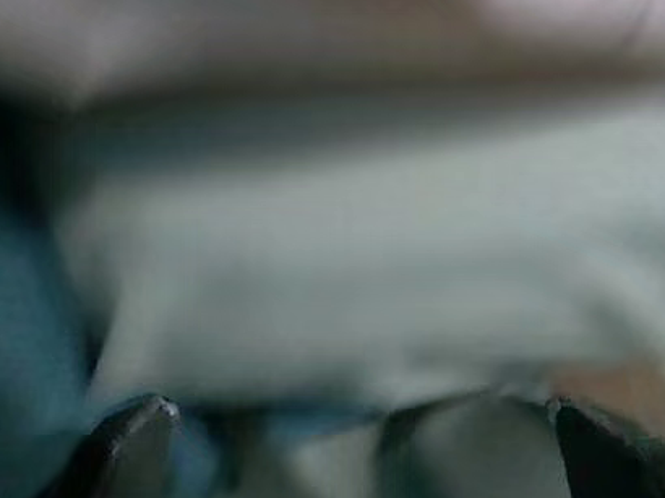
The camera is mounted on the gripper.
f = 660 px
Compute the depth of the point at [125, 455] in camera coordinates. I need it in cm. 8.8 cm from the camera.
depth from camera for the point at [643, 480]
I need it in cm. Close to 8.4 cm.
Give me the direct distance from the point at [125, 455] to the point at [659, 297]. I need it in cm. Somewhere around 18.7 cm.
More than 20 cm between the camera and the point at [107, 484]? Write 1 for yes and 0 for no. 0
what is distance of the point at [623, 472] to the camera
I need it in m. It's 0.089 m away.
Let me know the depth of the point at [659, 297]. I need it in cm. Roughly 21.7 cm.
